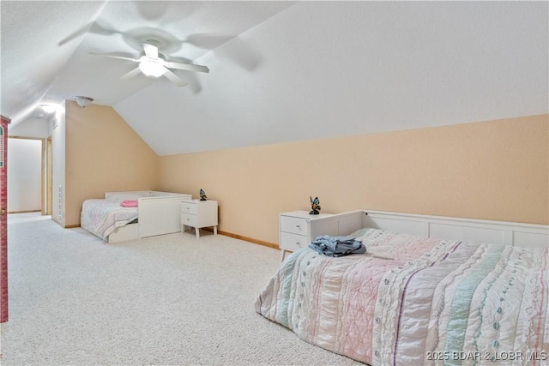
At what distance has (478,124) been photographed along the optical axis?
2.59 meters

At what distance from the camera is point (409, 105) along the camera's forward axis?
2.75m

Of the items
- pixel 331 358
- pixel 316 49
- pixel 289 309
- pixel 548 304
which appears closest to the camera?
pixel 548 304

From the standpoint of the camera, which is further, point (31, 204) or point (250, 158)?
point (31, 204)

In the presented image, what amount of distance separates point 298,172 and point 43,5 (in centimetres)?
300

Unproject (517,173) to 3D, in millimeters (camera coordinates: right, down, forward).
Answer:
(2022, -78, 2432)

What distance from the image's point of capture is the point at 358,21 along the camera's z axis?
2287 millimetres

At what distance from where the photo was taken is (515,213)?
8.07 ft

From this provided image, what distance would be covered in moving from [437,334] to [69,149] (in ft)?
21.9

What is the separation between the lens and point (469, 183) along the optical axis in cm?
266

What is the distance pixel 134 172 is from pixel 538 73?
687 centimetres

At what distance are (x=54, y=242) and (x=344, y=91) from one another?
4885 mm

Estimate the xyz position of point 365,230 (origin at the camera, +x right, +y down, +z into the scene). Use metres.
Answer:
(0.93, 0.48, 2.98)

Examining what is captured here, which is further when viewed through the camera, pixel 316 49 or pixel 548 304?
pixel 316 49

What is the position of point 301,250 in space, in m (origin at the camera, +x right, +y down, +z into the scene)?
(0.21, 0.53, 2.30)

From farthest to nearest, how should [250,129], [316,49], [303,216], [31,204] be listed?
[31,204], [250,129], [303,216], [316,49]

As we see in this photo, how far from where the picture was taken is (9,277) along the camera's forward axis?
10.1ft

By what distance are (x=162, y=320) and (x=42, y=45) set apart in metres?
2.46

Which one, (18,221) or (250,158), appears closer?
(250,158)

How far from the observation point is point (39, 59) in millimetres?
2812

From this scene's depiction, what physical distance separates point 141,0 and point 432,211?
3.18 m

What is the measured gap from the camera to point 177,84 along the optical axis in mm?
3316

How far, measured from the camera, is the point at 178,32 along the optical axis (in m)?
2.80
